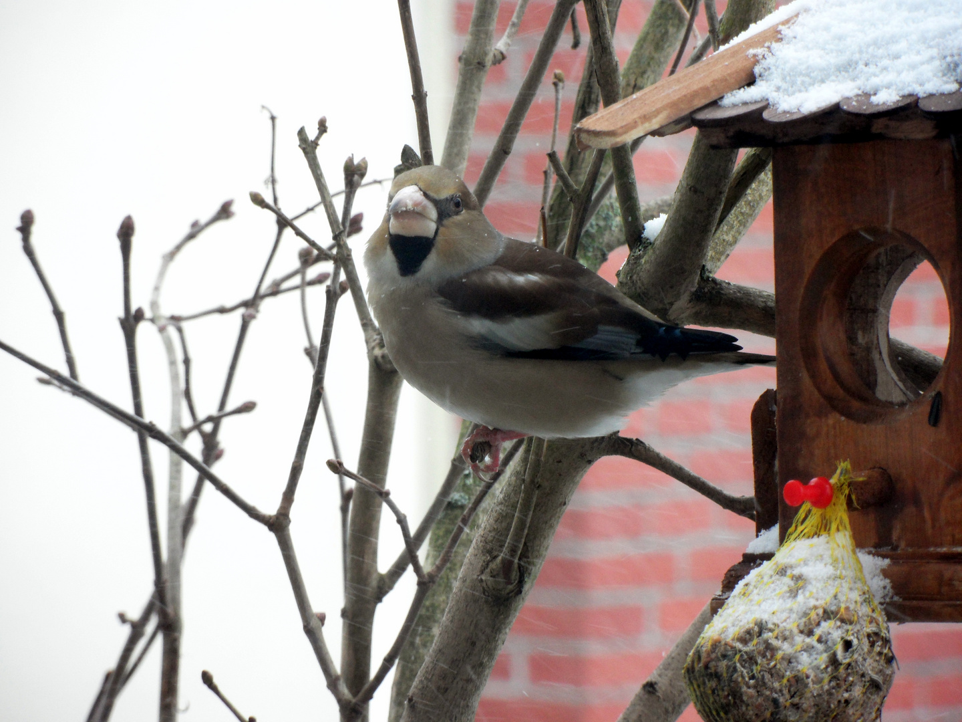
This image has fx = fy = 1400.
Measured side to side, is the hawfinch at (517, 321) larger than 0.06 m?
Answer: yep
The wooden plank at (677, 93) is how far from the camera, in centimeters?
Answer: 42.4
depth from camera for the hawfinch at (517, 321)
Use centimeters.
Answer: 53.4
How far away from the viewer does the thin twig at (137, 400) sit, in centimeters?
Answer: 50.6
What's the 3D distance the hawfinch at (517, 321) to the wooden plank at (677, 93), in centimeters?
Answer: 13.6
